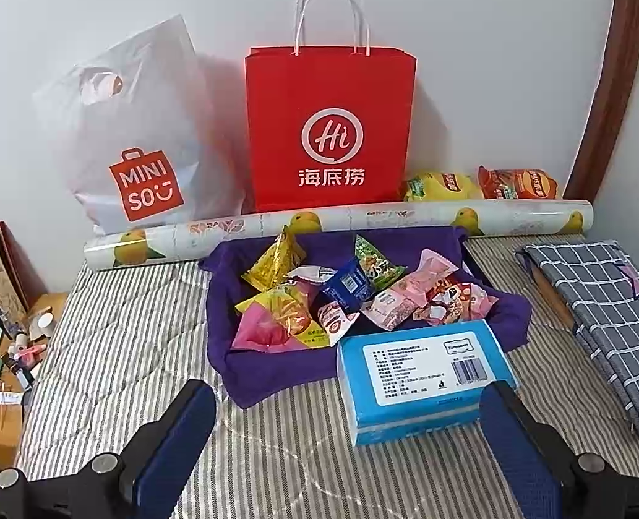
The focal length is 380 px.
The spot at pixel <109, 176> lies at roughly 0.460 metres from the camera.
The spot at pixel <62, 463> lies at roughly 0.273 metres from the camera.
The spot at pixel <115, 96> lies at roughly 0.374 metres from the camera.
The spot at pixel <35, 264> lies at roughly 0.667 metres from the camera.
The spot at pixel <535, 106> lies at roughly 0.605 metres from the camera.
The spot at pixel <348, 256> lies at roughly 0.525 metres from the camera.
